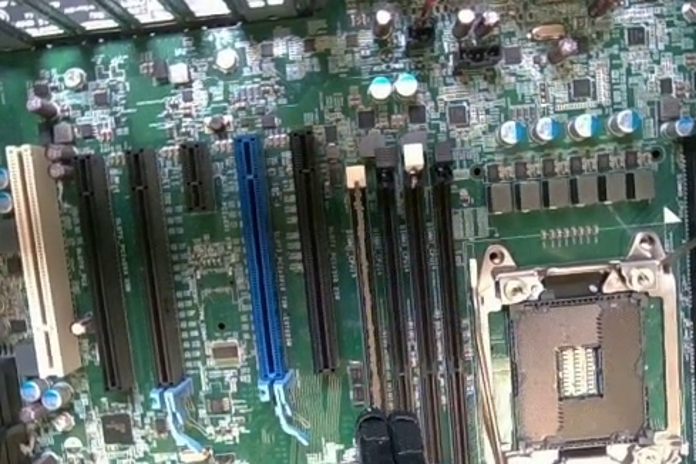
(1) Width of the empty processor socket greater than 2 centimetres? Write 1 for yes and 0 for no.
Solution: 1
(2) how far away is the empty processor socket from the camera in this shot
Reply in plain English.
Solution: 21.2 centimetres, roughly.
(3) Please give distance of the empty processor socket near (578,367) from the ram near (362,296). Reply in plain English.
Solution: The distance is about 8.7 centimetres.
